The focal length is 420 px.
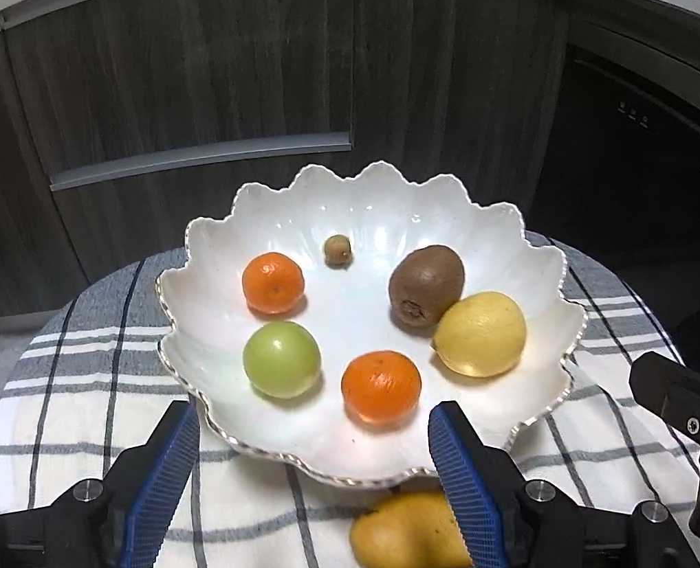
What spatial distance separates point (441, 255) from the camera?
0.291 m

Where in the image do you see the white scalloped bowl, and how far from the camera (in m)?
[538,272], 0.299 m

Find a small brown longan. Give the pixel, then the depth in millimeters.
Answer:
(338, 250), 357 millimeters

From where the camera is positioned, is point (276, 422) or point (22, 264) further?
point (22, 264)

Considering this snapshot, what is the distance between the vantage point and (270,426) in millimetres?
241

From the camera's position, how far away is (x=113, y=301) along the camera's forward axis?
335 mm

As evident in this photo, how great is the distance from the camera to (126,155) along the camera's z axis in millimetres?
659

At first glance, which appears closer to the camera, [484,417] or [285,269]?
[484,417]

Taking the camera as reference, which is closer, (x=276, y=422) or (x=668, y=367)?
(x=668, y=367)

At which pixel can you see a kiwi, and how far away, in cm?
(426, 285), 28.1 cm

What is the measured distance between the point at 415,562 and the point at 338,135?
687 millimetres

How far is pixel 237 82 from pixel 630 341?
2.145 ft

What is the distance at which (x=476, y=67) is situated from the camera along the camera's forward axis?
2.203 feet

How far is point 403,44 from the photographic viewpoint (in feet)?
2.057

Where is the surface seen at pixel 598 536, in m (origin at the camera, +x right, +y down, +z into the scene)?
(0.053, 0.051, 0.065)

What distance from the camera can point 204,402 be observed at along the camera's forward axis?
203mm

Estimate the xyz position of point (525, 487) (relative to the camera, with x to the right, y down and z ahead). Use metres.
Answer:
(0.039, 0.043, 0.078)

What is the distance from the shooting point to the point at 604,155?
60.4 cm

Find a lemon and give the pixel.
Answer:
[480,333]

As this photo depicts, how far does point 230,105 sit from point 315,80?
0.149m

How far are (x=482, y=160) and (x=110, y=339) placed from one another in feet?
2.458

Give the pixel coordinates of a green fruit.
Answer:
(280, 359)
